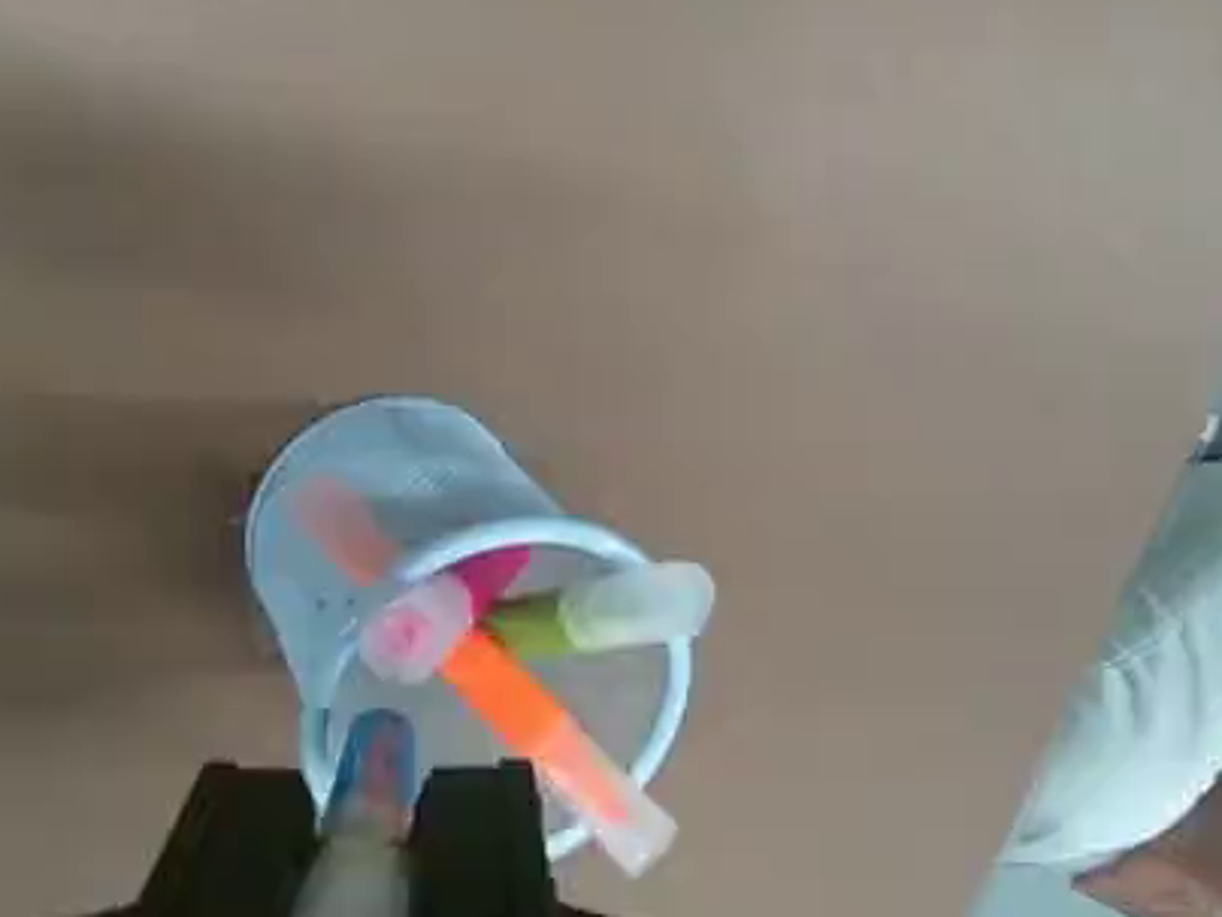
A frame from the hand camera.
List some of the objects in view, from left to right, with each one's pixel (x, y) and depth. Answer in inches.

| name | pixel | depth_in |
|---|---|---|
| pink marker | [412, 634] | 9.4 |
| light blue mesh cup | [434, 476] | 11.3 |
| orange marker | [527, 718] | 10.8 |
| green marker | [648, 603] | 9.4 |

